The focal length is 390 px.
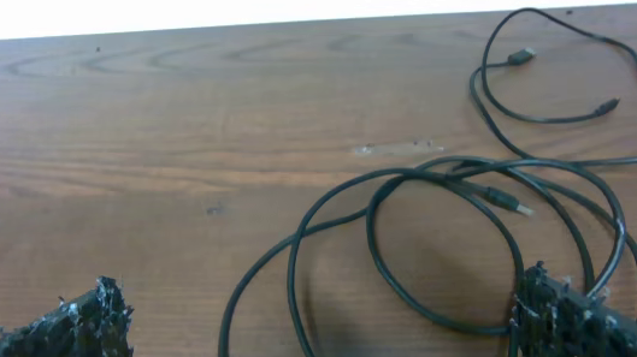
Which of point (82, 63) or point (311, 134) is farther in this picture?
point (82, 63)

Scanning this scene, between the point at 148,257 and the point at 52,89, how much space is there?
31.9 centimetres

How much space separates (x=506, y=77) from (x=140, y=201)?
39.4 centimetres

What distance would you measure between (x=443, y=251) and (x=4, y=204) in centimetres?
36.3

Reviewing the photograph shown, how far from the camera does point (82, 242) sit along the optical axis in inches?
11.62

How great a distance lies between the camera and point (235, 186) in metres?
0.33

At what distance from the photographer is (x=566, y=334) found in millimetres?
78

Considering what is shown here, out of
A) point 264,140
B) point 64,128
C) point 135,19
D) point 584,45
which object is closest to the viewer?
point 264,140

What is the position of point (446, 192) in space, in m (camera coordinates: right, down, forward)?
(0.101, 0.011, 0.312)

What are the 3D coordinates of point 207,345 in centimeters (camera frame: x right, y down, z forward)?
(-6.7, 10.0, 23.4)

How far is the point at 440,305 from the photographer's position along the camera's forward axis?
0.24 metres

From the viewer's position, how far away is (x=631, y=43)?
0.47m

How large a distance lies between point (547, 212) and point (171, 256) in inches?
11.00

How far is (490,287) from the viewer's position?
0.25 meters

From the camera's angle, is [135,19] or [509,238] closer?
[509,238]

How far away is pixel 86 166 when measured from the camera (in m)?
0.36

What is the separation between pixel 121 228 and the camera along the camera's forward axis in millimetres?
303

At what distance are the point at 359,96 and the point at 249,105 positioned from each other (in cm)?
11.7

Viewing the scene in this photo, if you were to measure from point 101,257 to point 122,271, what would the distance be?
0.077ft

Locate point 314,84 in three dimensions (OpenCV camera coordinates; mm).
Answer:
(-4, -106, 440)

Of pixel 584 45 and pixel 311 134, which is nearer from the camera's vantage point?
pixel 311 134

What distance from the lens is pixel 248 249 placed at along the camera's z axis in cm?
28.2

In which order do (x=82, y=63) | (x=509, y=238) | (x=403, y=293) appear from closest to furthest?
(x=403, y=293) → (x=509, y=238) → (x=82, y=63)
